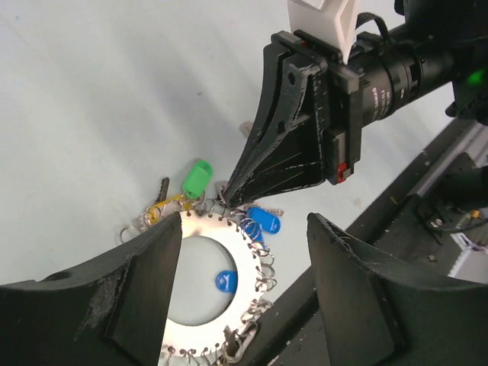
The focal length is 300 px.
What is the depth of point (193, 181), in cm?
31.8
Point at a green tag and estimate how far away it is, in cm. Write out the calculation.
Position in the image: (197, 177)
Opposite edges: (187, 198), (207, 162)
Span in pixels = √((207 − 187)² + (198 − 162)²) = 41 px
Physical span ≈ 4.7 cm
Depth = focal length × physical span / span in pixels = 300 × 4.7 / 41 = 34.4 cm
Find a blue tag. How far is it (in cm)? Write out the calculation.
Position in the image: (264, 219)
Opposite edges: (247, 212), (279, 228)
Span in pixels = √((279 − 247)² + (228 − 212)²) = 36 px
Physical span ≈ 4.3 cm
Depth = focal length × physical span / span in pixels = 300 × 4.3 / 36 = 35.8 cm
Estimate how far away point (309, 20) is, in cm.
18.0
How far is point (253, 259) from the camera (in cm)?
32.9
